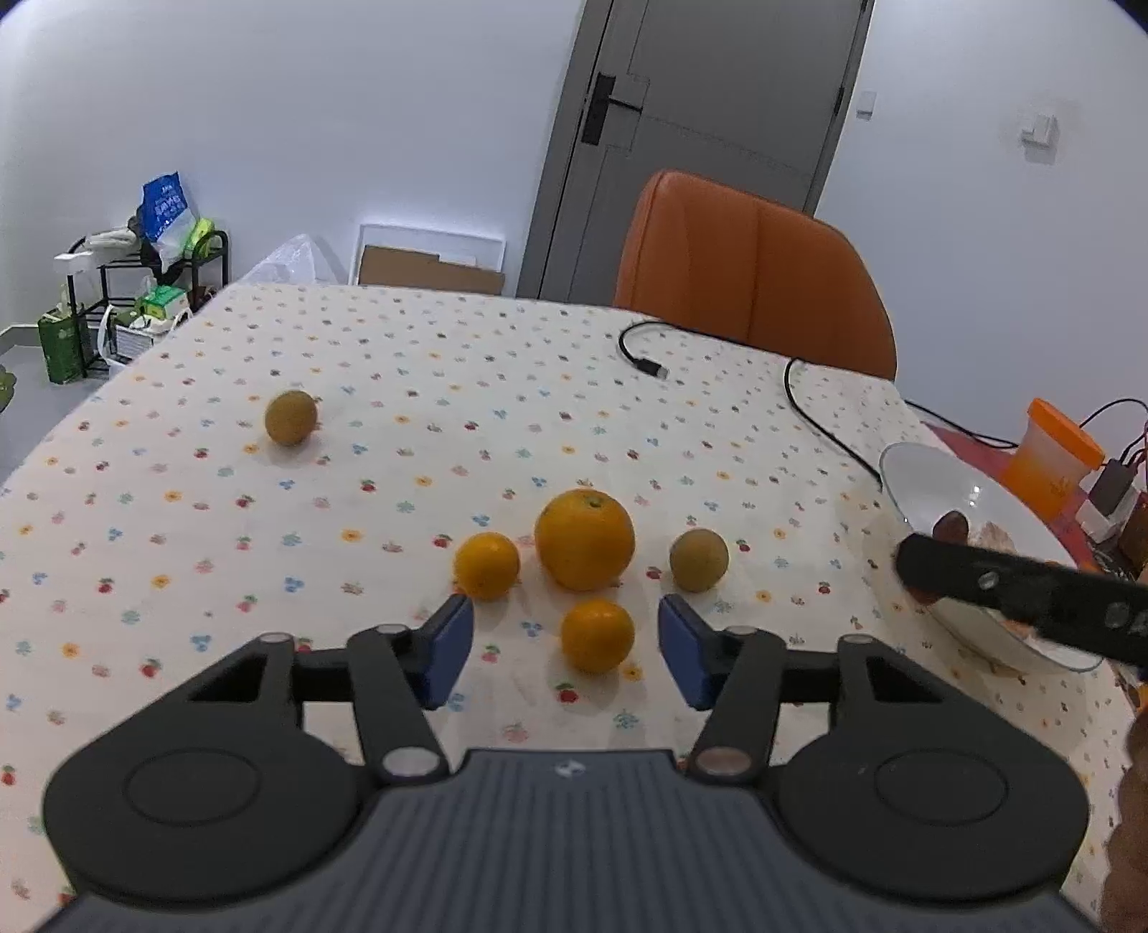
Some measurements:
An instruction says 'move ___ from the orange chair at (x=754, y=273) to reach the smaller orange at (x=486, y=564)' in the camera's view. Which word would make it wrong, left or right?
Right
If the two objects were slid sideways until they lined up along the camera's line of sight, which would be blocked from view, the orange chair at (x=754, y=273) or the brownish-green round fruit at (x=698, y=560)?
The orange chair
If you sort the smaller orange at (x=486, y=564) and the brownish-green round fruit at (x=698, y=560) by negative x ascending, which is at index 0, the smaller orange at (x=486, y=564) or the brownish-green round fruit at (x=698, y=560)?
The brownish-green round fruit
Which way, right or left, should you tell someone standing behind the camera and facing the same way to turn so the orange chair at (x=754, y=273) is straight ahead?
Right
